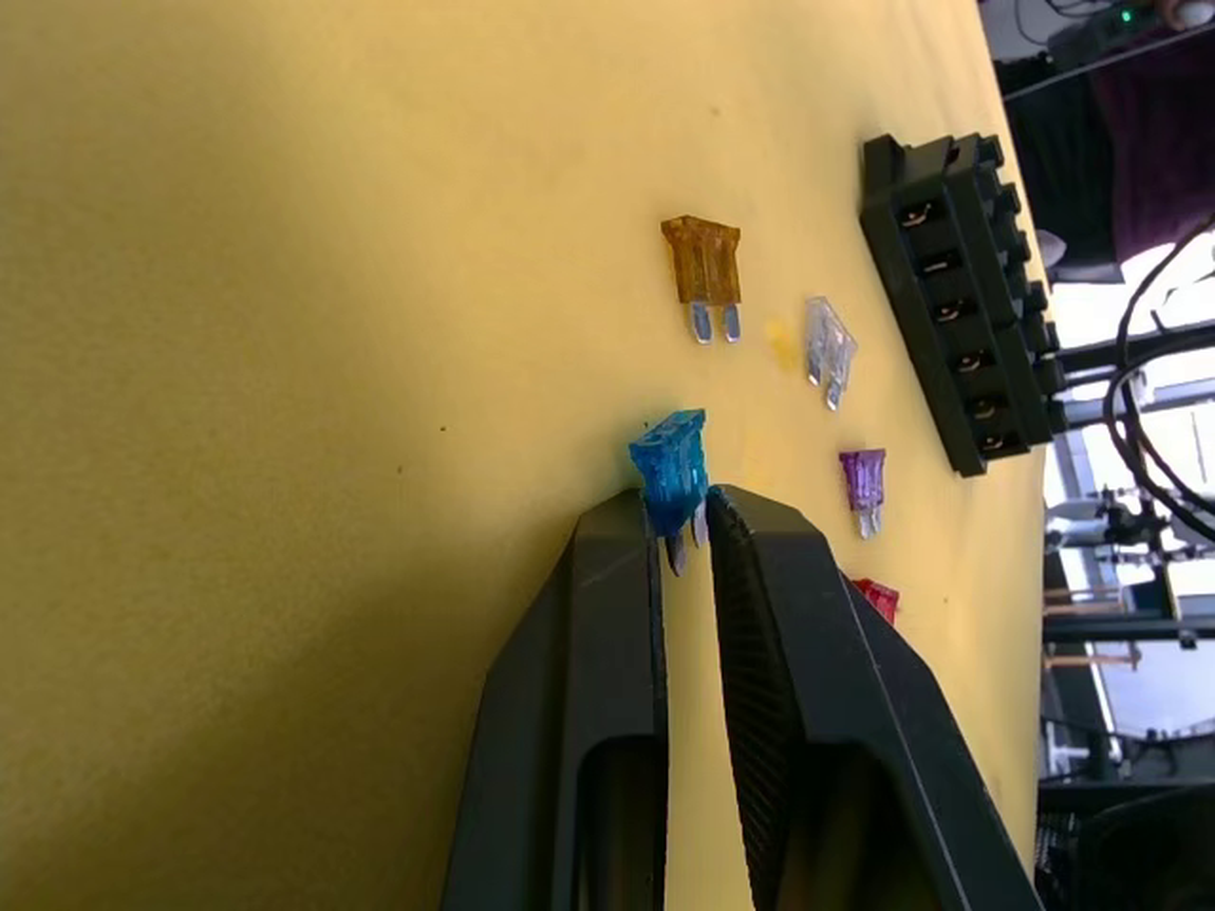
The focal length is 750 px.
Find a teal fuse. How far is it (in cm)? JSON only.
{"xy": [669, 469], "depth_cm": 9.6}
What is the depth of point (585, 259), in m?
0.098
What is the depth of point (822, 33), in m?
0.198
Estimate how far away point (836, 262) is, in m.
0.176
